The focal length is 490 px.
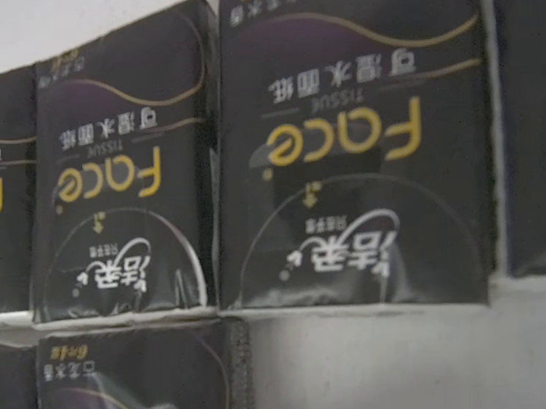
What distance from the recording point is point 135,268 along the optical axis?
0.308 feet

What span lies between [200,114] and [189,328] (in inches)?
1.57

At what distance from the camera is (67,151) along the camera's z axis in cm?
10.4

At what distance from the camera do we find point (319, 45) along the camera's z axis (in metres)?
0.094

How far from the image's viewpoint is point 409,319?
0.102m

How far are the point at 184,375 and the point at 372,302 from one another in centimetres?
3.4

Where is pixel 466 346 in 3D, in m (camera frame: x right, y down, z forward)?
(0.035, 0.025, 0.099)

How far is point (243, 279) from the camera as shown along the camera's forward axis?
87 millimetres

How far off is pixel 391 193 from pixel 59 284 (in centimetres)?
6.7

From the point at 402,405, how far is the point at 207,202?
0.053 meters

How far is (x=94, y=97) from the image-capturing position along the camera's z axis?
10.6 centimetres

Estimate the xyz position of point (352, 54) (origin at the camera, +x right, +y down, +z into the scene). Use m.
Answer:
(0.012, -0.023, 0.092)

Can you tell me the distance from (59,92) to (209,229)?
4.9 centimetres

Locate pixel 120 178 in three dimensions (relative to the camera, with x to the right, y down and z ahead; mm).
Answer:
(-32, -5, 99)

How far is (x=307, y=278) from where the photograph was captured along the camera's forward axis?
84 mm

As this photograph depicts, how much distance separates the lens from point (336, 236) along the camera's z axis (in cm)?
8.4

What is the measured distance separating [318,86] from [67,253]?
0.058m

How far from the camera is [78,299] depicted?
9.5cm
